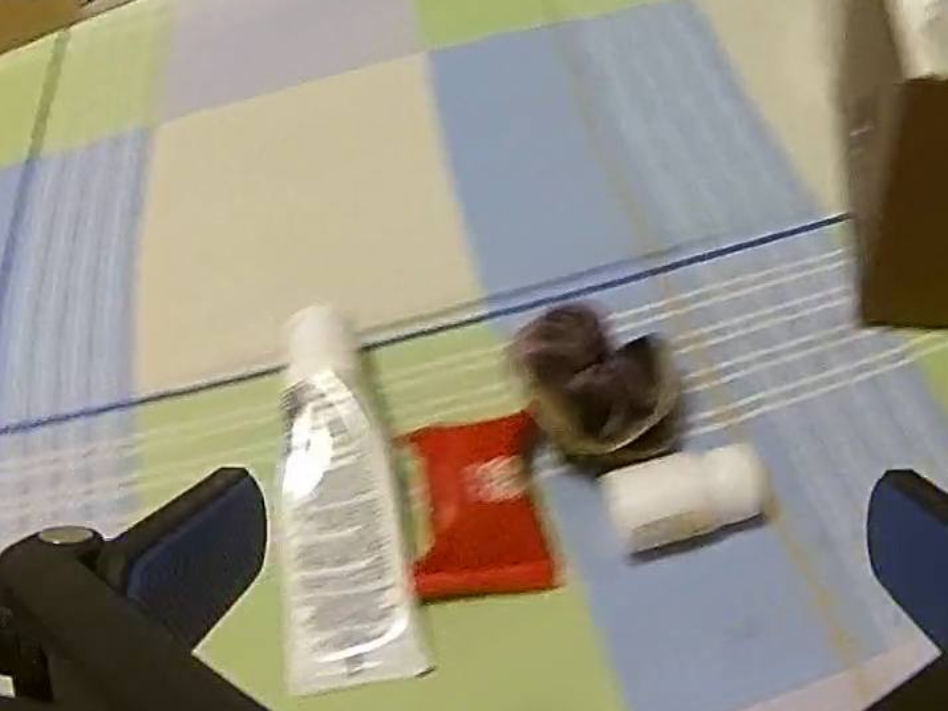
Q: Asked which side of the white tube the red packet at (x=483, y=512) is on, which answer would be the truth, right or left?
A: Right.
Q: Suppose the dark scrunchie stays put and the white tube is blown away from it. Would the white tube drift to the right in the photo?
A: No.
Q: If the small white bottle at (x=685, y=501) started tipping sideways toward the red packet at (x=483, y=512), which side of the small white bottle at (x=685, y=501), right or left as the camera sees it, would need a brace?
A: Left.
